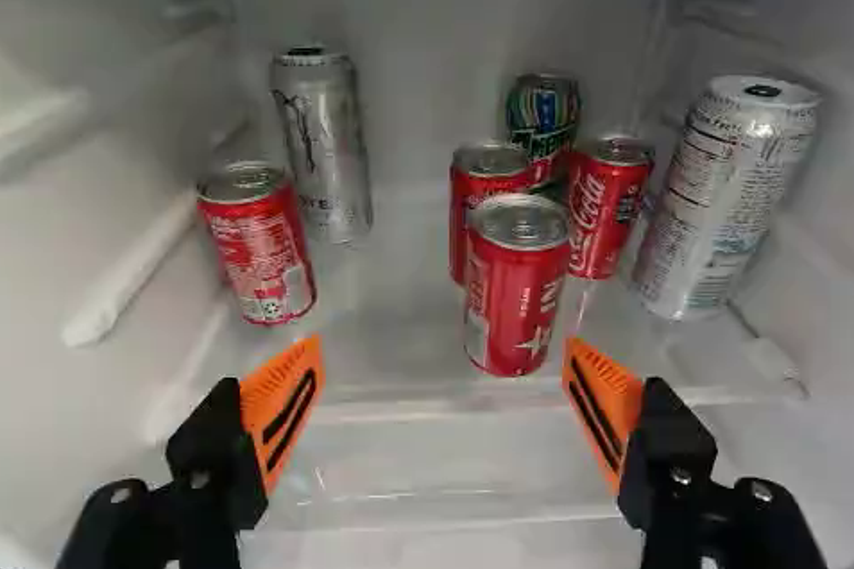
**Question:** Keeping the short red can @ (611, 172) where it is, which way must the partly hidden red can @ (249, 206) be moved to reach it, right or left? Return JSON.
**Answer:** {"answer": "right"}

**Question:** In the photo, does the silver can @ (312, 81) lie right or left of the short red can @ (611, 172)? Return JSON.
**Answer:** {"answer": "left"}

**Question:** Is the partly hidden red can @ (249, 206) thinner than 7 cm across? Return JSON.
**Answer:** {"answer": true}

